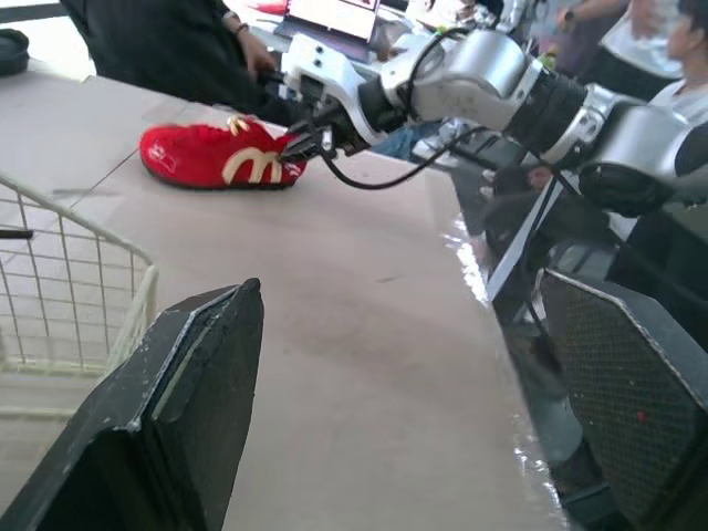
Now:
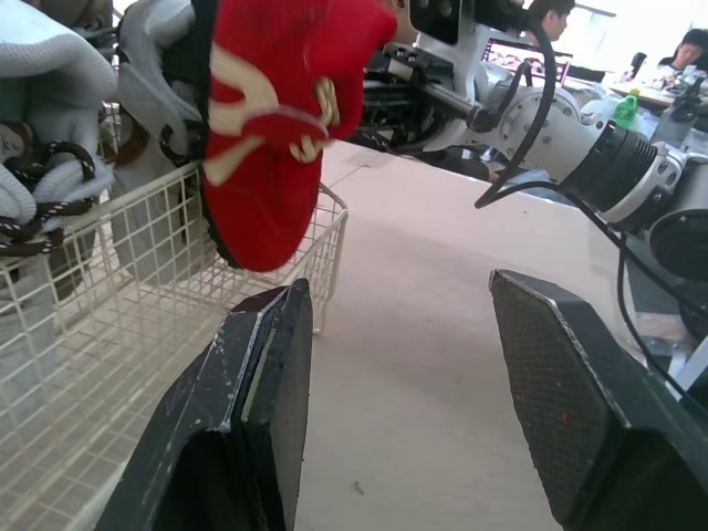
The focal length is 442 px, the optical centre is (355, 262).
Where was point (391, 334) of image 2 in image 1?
hidden
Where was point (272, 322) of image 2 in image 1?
on the gripper
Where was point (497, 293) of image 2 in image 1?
on the gripper
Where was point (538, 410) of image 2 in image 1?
on the gripper
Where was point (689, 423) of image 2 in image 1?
on the gripper
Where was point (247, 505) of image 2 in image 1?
on the gripper
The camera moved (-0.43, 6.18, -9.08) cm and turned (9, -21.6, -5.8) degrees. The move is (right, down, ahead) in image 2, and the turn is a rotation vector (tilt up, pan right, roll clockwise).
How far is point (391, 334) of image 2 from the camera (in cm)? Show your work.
Match in image 1: hidden, so can't triangulate
Estimated depth ≈ 34.4 cm
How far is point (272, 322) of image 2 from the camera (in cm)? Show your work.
Match in image 1: it moves with the camera, so can't triangulate
Estimated depth ≈ 7.4 cm
